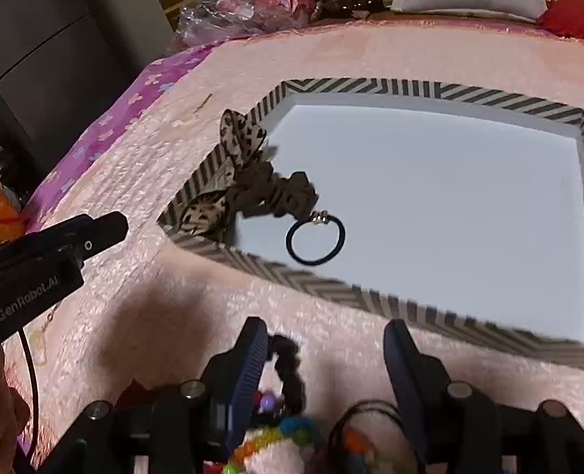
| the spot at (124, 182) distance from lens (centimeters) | 41.5 |
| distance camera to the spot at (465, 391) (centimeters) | 6.8 |
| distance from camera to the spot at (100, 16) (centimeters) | 121.4 |
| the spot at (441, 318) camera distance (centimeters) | 14.9 |
